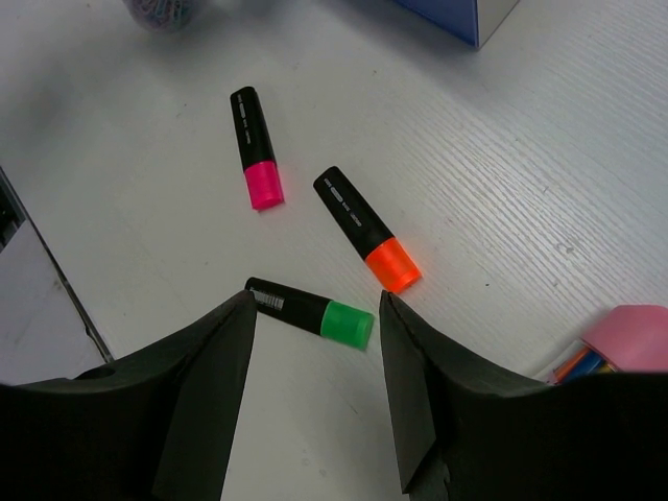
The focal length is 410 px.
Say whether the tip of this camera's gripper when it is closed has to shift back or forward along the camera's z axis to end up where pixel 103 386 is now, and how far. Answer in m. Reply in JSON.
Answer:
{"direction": "back", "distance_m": 0.086}

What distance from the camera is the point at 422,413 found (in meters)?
0.081

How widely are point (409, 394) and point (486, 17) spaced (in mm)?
261

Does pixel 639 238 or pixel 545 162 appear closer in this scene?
pixel 639 238

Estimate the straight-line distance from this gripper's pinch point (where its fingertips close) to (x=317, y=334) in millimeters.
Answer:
151

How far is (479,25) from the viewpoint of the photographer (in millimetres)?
262

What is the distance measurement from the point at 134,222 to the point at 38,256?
0.443ft

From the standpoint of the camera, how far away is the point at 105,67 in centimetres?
42.3

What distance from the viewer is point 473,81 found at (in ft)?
0.927

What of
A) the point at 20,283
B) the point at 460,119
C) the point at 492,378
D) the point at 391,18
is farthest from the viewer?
the point at 20,283

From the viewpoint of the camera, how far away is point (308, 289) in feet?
1.025

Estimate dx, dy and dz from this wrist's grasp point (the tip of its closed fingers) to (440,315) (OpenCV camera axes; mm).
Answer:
(78, 23, 126)

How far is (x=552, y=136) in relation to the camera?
0.855 feet

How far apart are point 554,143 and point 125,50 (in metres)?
0.411

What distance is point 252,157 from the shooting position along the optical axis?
1.064 ft

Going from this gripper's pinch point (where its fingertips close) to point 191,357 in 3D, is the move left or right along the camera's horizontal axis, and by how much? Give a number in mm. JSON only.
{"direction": "left", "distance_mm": 24}

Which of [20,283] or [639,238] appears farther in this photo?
[20,283]

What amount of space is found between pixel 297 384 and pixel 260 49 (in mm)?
282

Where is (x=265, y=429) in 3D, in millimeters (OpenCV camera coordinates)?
(-53, 134, 315)

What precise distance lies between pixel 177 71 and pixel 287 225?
7.75 inches

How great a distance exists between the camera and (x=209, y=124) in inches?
14.33

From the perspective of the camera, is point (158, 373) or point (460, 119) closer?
point (158, 373)

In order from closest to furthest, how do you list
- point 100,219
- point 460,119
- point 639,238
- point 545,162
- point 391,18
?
point 639,238
point 545,162
point 460,119
point 391,18
point 100,219

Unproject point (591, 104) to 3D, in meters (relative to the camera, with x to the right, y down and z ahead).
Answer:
(0.162, -0.095, 0.254)

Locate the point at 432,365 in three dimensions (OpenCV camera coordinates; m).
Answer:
(0.020, 0.022, 0.082)

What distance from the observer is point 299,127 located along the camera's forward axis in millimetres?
330

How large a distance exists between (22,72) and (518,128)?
547 millimetres
